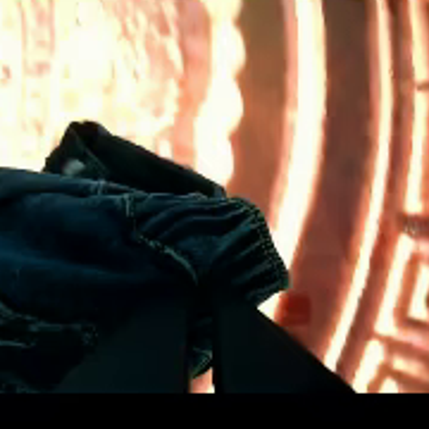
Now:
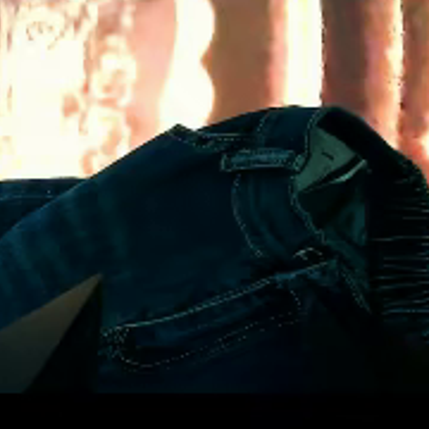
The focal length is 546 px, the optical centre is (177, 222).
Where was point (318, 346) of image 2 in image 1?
on the gripper
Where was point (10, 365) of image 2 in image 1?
on the gripper
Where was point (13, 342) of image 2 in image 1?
on the gripper
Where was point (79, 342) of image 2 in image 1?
on the gripper
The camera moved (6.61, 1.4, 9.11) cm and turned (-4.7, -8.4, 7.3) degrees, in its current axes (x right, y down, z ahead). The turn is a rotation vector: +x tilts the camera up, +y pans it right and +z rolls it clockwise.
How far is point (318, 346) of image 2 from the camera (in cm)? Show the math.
In image 1: it moves with the camera, so can't triangulate
Depth by eye ≈ 15.0 cm
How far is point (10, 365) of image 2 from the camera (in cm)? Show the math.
In image 1: it moves with the camera, so can't triangulate
Depth by eye ≈ 10.9 cm
